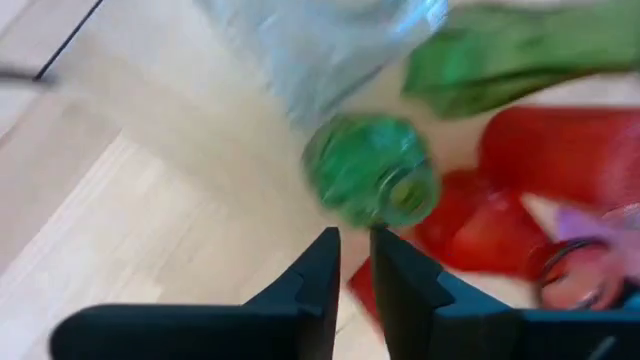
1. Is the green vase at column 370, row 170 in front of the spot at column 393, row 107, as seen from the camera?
Yes
